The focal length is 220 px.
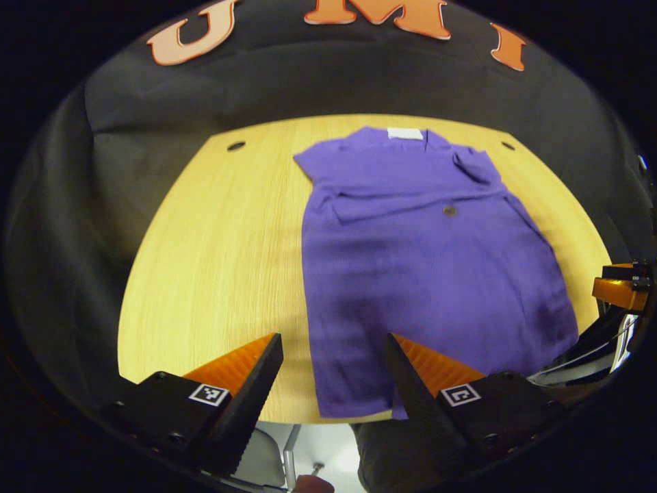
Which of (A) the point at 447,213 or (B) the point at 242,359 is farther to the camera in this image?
(A) the point at 447,213

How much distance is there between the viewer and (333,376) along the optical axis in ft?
0.61

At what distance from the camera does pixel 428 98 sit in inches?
18.71

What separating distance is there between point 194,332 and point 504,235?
47.8 centimetres

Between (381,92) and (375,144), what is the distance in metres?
0.28

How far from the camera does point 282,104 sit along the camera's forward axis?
52.5 centimetres

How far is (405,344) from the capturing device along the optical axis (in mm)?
125

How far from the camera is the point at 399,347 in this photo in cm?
12.1

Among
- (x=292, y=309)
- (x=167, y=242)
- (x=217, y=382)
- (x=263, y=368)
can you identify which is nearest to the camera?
(x=217, y=382)

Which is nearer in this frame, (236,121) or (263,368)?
(263,368)

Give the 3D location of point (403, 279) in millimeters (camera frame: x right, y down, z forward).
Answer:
(87, 44, 242)

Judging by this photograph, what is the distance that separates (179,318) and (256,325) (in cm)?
12.7

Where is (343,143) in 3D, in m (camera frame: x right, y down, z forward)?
(0.031, -0.255, 0.427)

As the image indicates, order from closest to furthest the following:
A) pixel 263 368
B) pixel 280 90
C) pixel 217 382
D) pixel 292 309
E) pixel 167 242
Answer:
pixel 217 382
pixel 263 368
pixel 292 309
pixel 167 242
pixel 280 90

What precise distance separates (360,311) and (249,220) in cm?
22.3

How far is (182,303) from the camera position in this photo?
25.5 centimetres

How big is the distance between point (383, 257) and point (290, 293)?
0.405 ft

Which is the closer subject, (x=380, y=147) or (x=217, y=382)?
(x=217, y=382)

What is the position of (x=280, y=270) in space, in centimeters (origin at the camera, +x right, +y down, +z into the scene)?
(-6.1, 3.4, 27.2)

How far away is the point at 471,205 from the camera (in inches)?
11.85

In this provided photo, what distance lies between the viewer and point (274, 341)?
0.13 metres

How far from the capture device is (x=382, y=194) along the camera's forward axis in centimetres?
32.0
